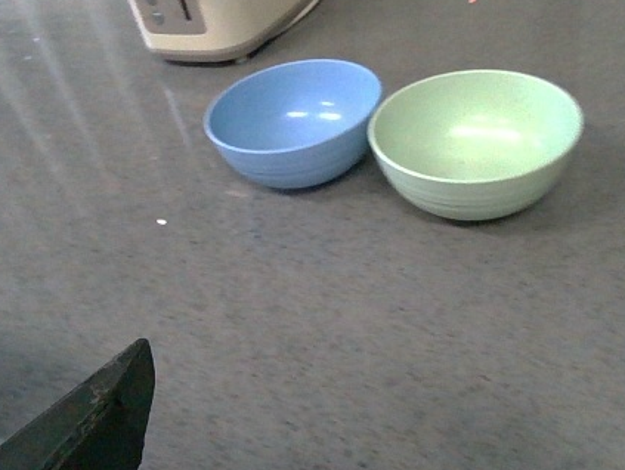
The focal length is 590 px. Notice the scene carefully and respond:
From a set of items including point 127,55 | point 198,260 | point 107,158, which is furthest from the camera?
point 127,55

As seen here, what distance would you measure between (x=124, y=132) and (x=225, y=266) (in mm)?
243

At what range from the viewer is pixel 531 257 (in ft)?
1.129

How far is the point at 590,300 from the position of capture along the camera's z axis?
31.3cm

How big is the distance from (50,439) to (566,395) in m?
0.257

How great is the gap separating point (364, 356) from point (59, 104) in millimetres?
498

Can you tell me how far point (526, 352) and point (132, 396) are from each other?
250 millimetres

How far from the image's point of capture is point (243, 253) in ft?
1.317

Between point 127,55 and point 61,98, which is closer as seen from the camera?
point 61,98

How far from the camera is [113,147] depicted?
54.9 centimetres

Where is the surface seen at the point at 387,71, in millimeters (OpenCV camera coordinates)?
(72, -156, 556)

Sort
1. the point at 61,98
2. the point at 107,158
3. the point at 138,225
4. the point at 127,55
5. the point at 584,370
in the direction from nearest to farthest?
1. the point at 584,370
2. the point at 138,225
3. the point at 107,158
4. the point at 61,98
5. the point at 127,55

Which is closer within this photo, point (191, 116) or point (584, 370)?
point (584, 370)

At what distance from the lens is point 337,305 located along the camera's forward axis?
0.348 meters

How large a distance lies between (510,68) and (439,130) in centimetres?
14.4

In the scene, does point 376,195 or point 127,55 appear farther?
point 127,55

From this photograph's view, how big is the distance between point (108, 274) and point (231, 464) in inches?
7.18

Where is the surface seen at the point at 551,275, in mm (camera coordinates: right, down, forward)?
(136, 23, 330)

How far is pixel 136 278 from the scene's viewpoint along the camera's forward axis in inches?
15.91

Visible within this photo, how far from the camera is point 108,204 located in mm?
478

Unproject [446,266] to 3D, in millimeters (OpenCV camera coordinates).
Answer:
(81, 19, 353)

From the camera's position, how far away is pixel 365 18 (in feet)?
2.185

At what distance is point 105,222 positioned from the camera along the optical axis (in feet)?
1.512
